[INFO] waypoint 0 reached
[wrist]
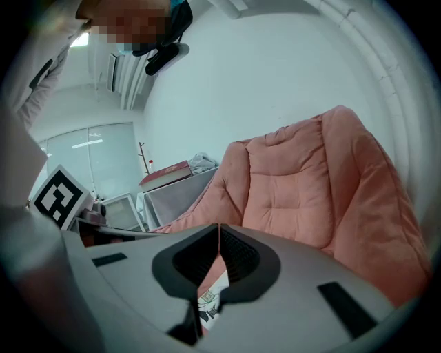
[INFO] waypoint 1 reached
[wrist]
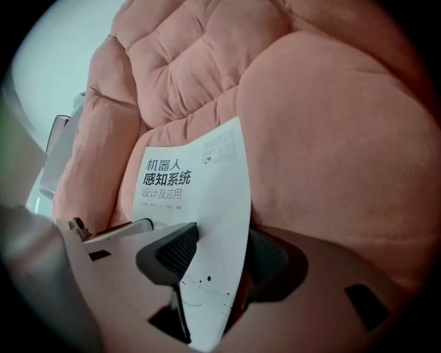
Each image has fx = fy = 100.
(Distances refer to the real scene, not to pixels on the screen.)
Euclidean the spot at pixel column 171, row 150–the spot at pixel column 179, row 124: 6.0 cm
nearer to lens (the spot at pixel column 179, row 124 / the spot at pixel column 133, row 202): The spot at pixel column 133, row 202
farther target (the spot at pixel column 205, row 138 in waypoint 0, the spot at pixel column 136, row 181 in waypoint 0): The spot at pixel column 136, row 181 in waypoint 0
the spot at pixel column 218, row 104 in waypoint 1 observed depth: 13.8 cm
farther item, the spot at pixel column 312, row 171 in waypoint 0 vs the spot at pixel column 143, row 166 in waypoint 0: The spot at pixel column 143, row 166 in waypoint 0
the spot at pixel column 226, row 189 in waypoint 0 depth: 48.5 cm
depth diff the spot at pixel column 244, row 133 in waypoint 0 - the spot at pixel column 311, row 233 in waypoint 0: 44.3 cm
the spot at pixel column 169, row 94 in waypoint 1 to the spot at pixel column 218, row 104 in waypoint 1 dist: 12.1 cm
